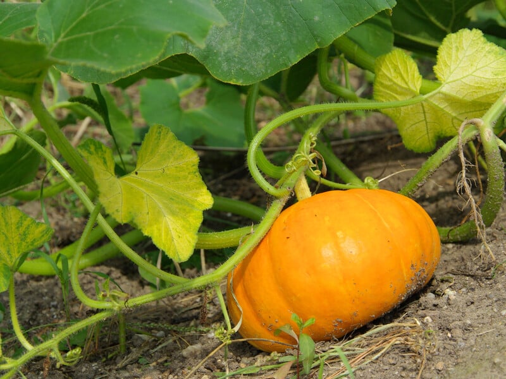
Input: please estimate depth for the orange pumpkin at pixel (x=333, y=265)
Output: 36.8 inches
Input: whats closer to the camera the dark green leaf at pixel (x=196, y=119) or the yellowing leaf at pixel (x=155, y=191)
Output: The yellowing leaf
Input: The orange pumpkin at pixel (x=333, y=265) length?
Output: 9.0 inches
